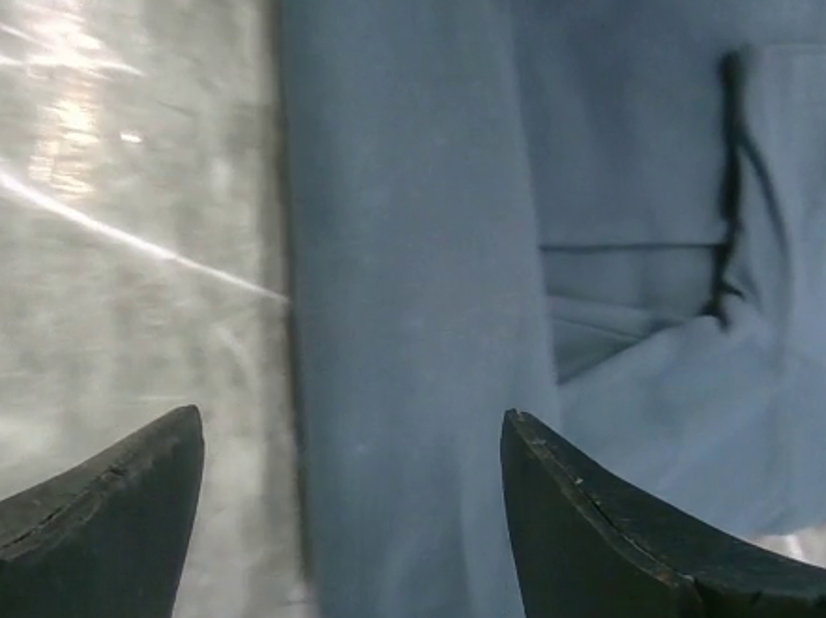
With the gripper as reference, the cloth at column 519, row 191 sits to the right.
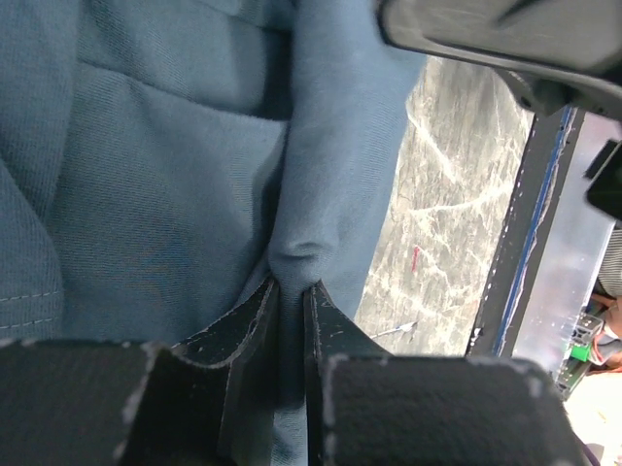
With the gripper as reference, the cloth at column 197, row 146 sits to the left.
